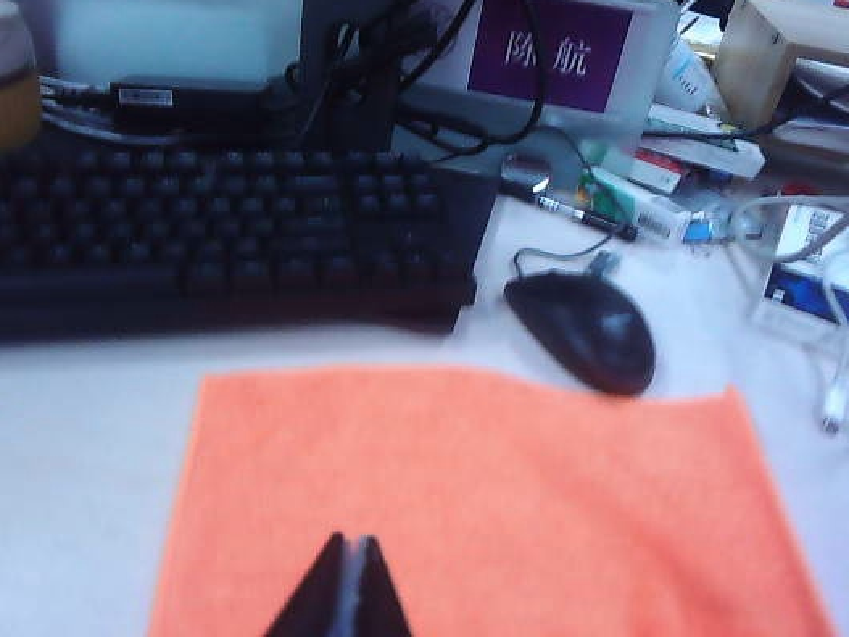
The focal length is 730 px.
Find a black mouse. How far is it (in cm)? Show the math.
Pixel: (588, 323)
Edges: (538, 275), (648, 384)
Size in pixels = √((648 - 538)² + (384 - 275)²) = 155 px
True size ≈ 9.2 cm
Distance = focal length × true size / size in pixels = 730 × 9.2 / 155 = 43.3 cm
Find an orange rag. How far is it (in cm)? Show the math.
Pixel: (530, 508)
Edges: (178, 501), (778, 501)
Size in pixels = 778 - 178 = 600 px
True size ≈ 28.6 cm
Distance = focal length × true size / size in pixels = 730 × 28.6 / 600 = 34.8 cm
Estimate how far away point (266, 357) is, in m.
0.402
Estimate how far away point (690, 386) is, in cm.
42.9
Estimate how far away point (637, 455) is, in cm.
37.7
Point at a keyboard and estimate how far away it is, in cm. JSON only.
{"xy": [21, 245], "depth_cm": 38.7}
